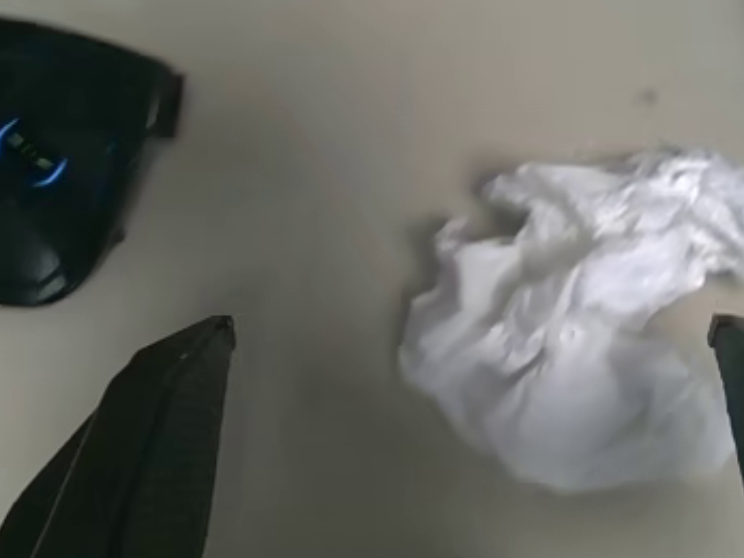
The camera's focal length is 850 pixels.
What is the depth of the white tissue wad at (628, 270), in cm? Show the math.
True size: about 6.6 cm
Edge pixels: (507, 469), (701, 152)
Apparent size = sqrt((701 - 507)^2 + (469 - 152)^2) = 372 px
Distance from the camera = focal length * true size / apparent size = 850 * 6.6 / 372 = 15.1 cm
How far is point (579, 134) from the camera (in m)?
0.17
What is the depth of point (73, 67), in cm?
16.5
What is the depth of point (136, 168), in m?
0.17
